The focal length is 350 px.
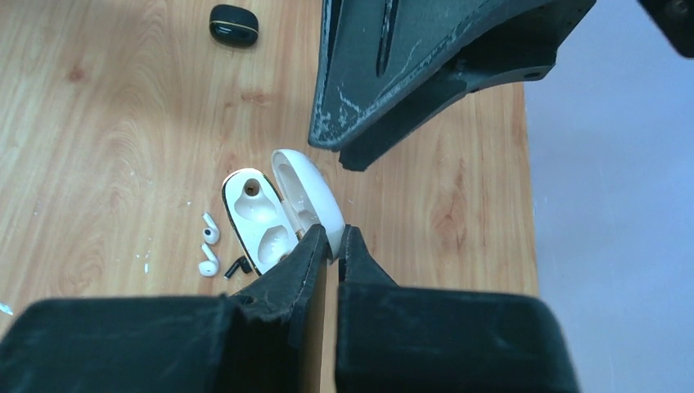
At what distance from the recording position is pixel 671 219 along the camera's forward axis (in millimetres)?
366

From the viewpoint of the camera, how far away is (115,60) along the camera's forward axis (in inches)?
13.89

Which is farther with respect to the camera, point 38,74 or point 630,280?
point 630,280

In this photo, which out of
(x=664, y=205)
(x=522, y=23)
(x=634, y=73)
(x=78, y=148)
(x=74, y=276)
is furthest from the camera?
(x=634, y=73)

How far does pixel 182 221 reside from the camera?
342mm

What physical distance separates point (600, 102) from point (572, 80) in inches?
2.43

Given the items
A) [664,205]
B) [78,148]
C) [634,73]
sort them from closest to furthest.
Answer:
[78,148], [664,205], [634,73]

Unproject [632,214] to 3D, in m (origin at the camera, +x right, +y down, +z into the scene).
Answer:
(0.333, 0.023, 0.401)

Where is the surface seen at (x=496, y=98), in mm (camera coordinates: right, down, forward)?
(240, -151, 550)

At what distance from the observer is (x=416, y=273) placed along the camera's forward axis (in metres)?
0.426

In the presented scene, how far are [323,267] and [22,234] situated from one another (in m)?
0.330

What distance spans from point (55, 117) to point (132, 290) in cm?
17.6

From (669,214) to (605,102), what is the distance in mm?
163

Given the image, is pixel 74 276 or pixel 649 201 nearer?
pixel 74 276

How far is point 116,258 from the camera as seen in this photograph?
315 millimetres

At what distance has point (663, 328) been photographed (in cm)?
35.8

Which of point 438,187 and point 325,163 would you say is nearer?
point 325,163

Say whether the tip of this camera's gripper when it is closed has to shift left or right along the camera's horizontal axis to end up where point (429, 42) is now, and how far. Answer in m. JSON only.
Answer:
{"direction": "right", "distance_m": 0.036}

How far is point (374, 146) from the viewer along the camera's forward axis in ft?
0.627

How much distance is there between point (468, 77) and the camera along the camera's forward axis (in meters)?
0.181

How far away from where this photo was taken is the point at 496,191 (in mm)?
504

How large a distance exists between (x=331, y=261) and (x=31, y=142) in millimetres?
351

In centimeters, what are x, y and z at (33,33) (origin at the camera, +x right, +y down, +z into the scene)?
(-29.4, -15.3, 33.1)

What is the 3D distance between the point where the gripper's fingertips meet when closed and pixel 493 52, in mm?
126

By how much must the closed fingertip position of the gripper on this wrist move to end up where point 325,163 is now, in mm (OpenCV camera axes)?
(-15, -55, 265)

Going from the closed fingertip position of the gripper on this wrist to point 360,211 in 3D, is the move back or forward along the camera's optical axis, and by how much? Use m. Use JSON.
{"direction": "forward", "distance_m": 0.267}

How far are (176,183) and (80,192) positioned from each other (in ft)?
0.262
